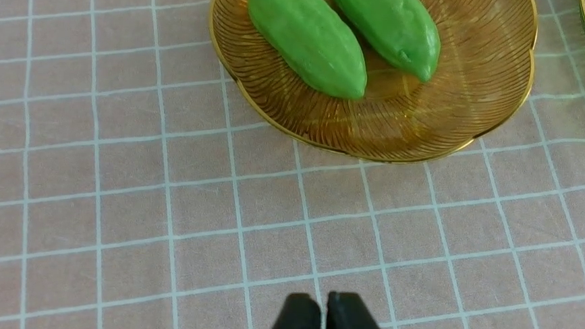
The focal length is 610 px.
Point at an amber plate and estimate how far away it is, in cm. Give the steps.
Pixel: (413, 122)
Opposite edges: (216, 49), (533, 49)
Apparent size = 533 - 216 = 317 px
Actual size ≈ 23.8 cm
Distance = focal length · actual size / apparent size = 610 · 23.8 / 317 = 45.8 cm
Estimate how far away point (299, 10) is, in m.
0.439
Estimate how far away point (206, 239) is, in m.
0.417
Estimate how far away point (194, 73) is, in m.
0.466
